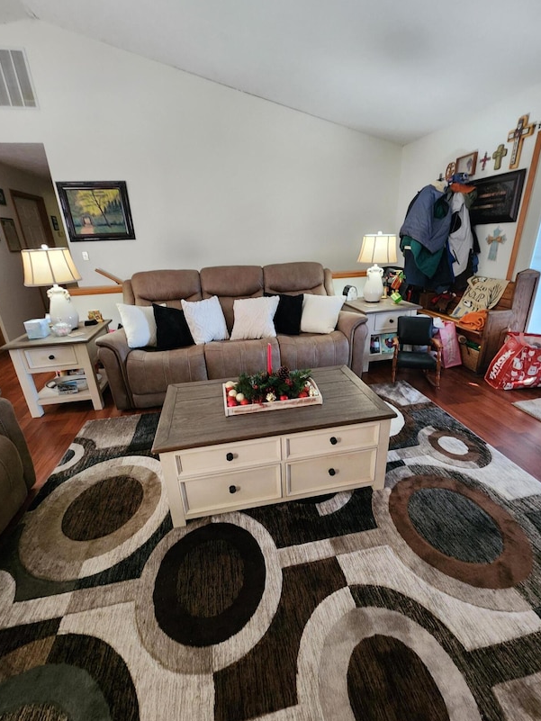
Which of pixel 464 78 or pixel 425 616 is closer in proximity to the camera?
pixel 425 616

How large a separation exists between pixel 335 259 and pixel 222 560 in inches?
147

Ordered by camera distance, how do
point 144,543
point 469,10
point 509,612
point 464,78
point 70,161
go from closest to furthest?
point 509,612 → point 144,543 → point 469,10 → point 464,78 → point 70,161

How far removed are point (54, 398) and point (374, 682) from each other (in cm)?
271

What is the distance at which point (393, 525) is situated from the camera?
59.7 inches

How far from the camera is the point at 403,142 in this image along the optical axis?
3859 mm

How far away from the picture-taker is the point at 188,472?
1483 millimetres

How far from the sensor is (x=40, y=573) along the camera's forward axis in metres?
1.38

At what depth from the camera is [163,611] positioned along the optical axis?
47.9 inches

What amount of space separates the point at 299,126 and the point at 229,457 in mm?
3829

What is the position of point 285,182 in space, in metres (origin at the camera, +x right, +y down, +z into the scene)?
(0.18, -2.11, 3.85)

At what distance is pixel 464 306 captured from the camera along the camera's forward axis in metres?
3.22

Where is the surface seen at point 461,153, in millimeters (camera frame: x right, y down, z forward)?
(1876, -2035, 3170)

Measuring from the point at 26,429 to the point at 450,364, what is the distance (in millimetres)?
3693

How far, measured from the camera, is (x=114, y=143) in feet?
11.4

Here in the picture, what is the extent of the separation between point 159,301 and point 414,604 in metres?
2.78

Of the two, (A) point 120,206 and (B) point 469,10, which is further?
(A) point 120,206

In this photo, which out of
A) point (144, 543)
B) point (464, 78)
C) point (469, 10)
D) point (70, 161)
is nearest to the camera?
point (144, 543)

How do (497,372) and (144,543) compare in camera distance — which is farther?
(497,372)

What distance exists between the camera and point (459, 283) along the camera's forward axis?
330cm

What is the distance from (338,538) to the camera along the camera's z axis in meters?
1.46

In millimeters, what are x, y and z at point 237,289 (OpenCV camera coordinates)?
(-315, -674, 3096)

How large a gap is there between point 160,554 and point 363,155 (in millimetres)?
4429
